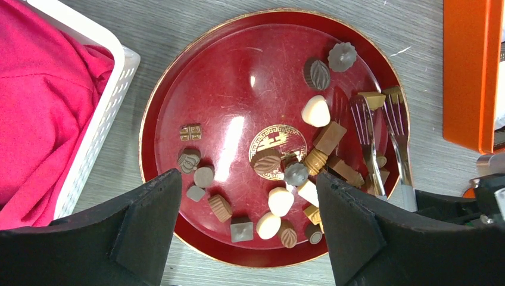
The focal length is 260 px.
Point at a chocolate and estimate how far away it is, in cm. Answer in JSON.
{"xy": [220, 205], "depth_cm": 29.4}
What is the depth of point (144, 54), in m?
0.255
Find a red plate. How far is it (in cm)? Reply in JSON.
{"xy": [232, 87], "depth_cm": 27.4}
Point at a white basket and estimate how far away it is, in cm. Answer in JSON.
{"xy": [69, 21], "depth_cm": 16.6}
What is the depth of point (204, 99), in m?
0.274
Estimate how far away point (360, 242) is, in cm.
8.7
